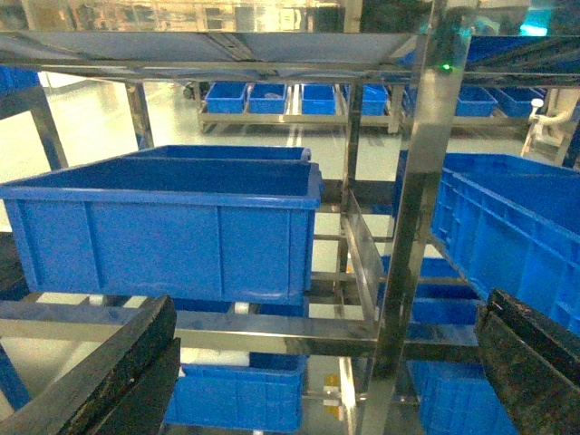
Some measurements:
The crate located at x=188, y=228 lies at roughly 20.2 inches from the camera.
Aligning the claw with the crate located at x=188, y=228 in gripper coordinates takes 6.3 inches left and 7.7 inches down.
